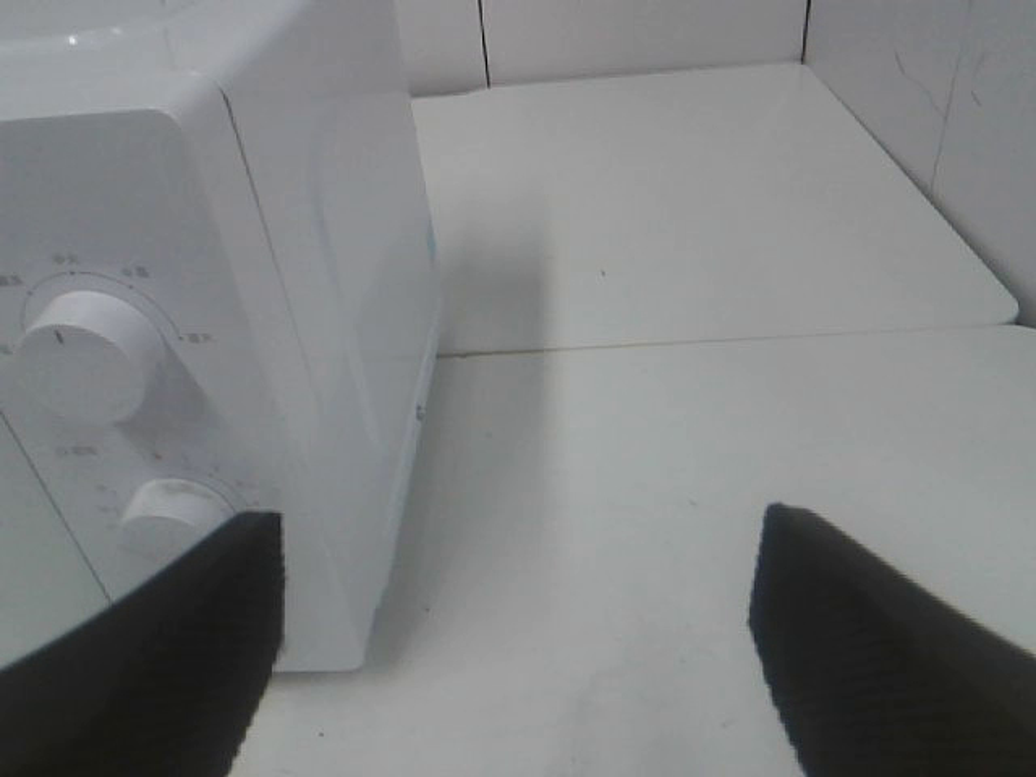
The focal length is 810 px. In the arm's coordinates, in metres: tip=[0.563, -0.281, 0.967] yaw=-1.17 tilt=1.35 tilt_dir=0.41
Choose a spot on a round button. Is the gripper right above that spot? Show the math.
Round button: pixel (91, 355)
Going straight down, the gripper lands: below the image
Error right in the image ≈ -0.121 m
Error up in the image ≈ 0.113 m
Image right, in the arm's axes = (cos(yaw), sin(yaw)) = (cos(-1.17), sin(-1.17)) = (0.390, -0.921)
Image up, in the arm's axes = (-sin(yaw), cos(yaw)) = (0.921, 0.390)
Move = error right × image right + error up × image up = -0.121 × (0.390, -0.921) + 0.113 × (0.921, 0.390) = (0.057, 0.156) m
Target = tip + move = (0.563, -0.281) + (0.057, 0.156) = (0.620, -0.125) m
Distance to move = √(0.057² + 0.156²) = 0.166 m
Lined up (within 0.02 m)? 0.166 ≥ 0.02, so no
